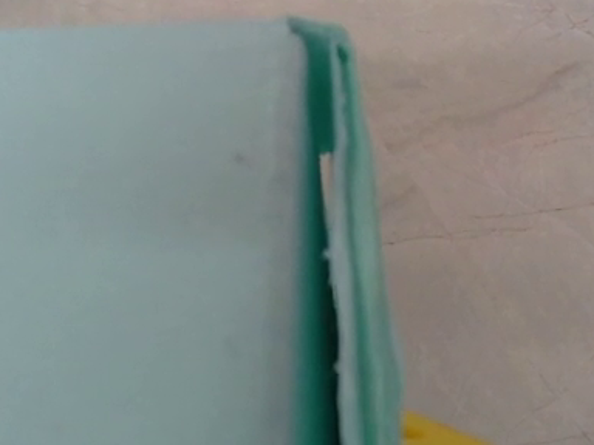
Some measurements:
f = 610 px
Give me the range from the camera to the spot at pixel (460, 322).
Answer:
22.0 cm
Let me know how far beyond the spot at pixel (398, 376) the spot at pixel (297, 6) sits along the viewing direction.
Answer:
8.9 cm
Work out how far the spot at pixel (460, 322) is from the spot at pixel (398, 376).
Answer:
3.2 cm
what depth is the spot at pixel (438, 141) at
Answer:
25.4 cm
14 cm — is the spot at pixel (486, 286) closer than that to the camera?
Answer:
No
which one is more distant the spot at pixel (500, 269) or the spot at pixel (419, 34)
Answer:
The spot at pixel (419, 34)
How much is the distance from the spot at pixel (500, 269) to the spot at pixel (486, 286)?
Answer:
0.9 cm
